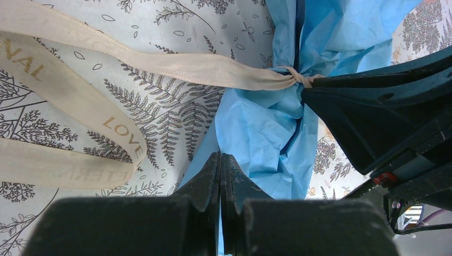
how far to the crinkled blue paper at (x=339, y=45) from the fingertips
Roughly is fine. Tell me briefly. Close to 124mm.
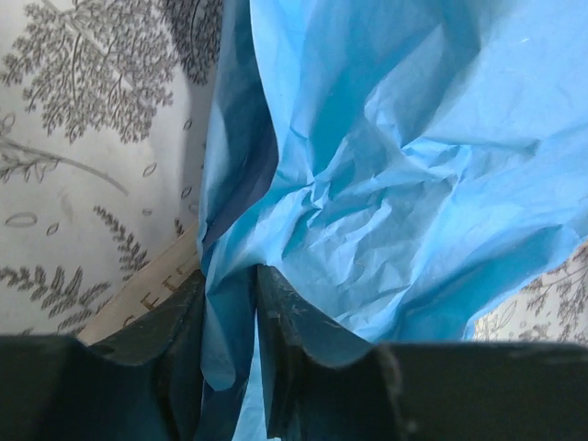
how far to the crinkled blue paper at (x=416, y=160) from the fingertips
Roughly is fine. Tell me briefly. Close to 79mm.
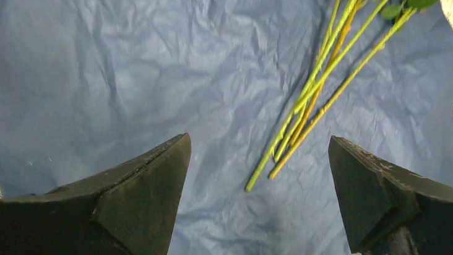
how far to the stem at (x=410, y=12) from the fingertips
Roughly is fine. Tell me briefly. Close to 313mm.
